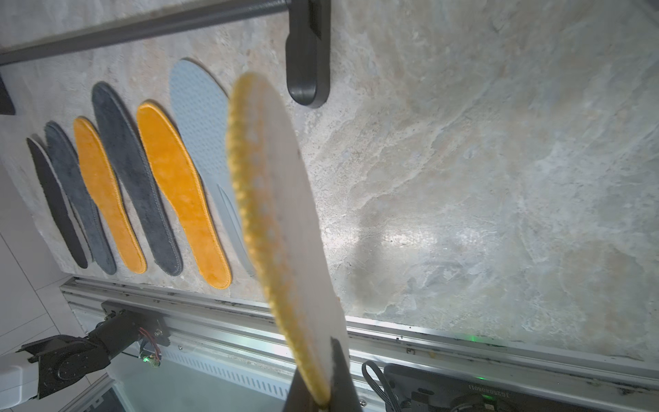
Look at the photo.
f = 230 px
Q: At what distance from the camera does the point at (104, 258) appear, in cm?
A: Around 44.9cm.
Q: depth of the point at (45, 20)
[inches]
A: Around 11.8in.
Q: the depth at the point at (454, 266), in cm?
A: Around 20.8cm.
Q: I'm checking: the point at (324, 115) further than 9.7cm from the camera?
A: Yes.
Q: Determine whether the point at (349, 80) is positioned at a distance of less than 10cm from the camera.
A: No.
